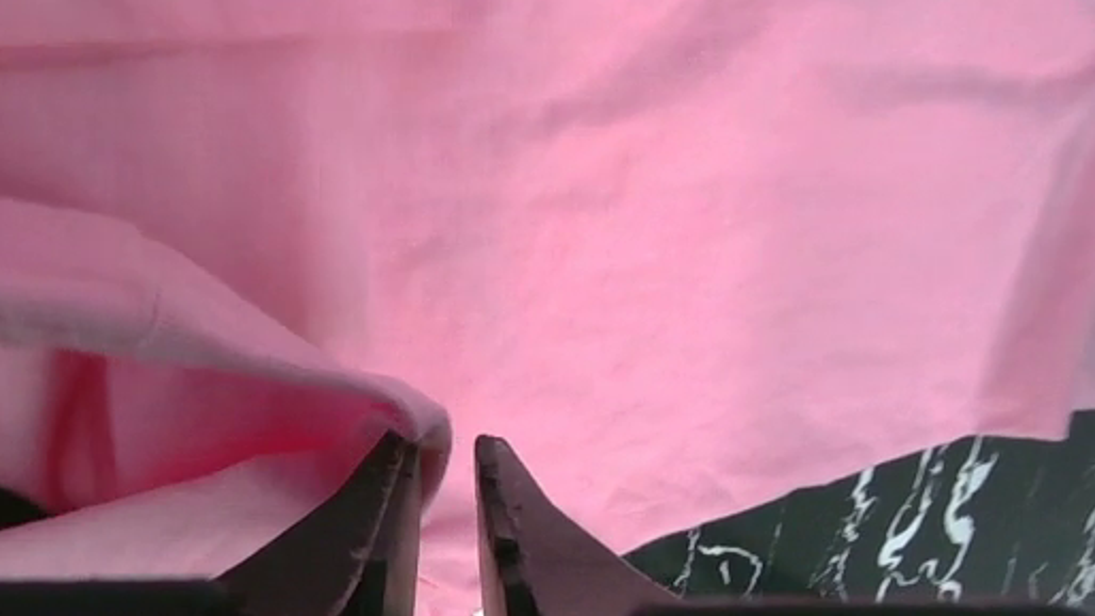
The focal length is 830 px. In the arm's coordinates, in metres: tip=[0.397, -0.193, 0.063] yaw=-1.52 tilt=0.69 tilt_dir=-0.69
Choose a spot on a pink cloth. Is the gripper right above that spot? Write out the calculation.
Pink cloth: pixel (699, 148)
Spot straight below the gripper: (363, 374)
Offset right in the image ≈ 0.087 m
Offset up in the image ≈ 0.044 m
Image right, in the arm's axes = (cos(yaw), sin(yaw)) = (cos(-1.52), sin(-1.52)) = (0.051, -0.999)
Image up, in the arm's axes = (-sin(yaw), cos(yaw)) = (0.999, 0.051)
Move = offset right · image right + offset up · image up = 0.087 · (0.051, -0.999) + 0.044 · (0.999, 0.051) = (0.048, -0.085) m
Goal = tip + move = (0.397, -0.193) + (0.048, -0.085) = (0.445, -0.278) m
Length of the move = √(0.048² + (-0.085)²) = 0.098 m
Lined up (within 0.02 m)? 0.098 ≥ 0.02, so no
